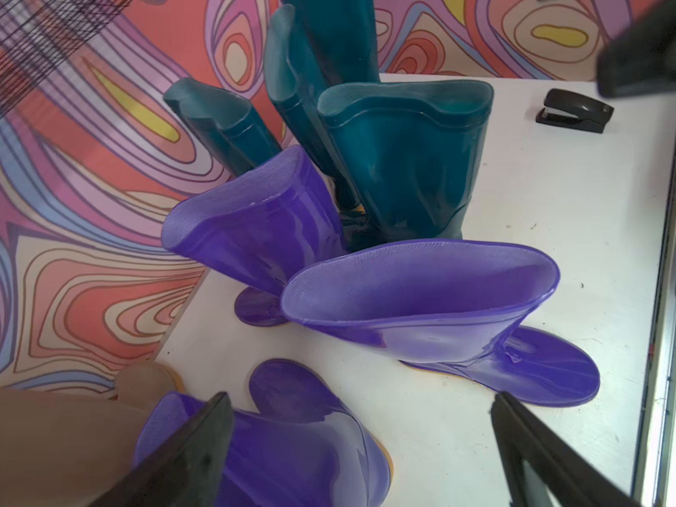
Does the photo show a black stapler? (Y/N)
Y

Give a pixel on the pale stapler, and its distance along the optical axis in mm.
I don't see the pale stapler anywhere in the frame.

